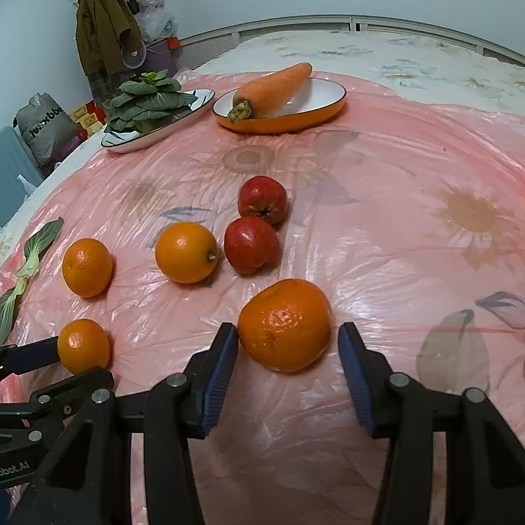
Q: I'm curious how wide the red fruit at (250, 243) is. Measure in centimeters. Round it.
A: About 3 cm
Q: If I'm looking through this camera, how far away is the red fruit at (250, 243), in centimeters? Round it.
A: About 15 cm
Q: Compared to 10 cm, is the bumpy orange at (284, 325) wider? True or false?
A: False
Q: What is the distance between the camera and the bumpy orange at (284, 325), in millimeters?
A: About 110 mm
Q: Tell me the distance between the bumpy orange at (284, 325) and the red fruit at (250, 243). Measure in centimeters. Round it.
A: About 6 cm
